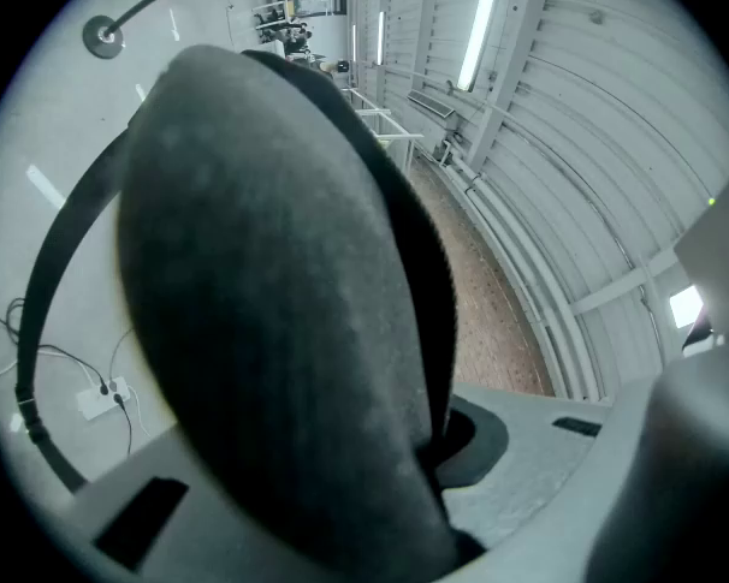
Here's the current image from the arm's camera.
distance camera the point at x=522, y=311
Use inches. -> About 55.4 inches from the camera.
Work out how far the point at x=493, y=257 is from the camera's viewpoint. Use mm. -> I'd estimate 1647 millimeters.
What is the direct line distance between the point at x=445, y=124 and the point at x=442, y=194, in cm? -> Roughly 100.3 centimeters.
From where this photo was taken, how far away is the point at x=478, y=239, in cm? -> It's about 173.9 centimeters away.
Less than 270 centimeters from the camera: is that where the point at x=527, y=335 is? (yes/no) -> Yes
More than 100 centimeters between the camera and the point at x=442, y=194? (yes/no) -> Yes
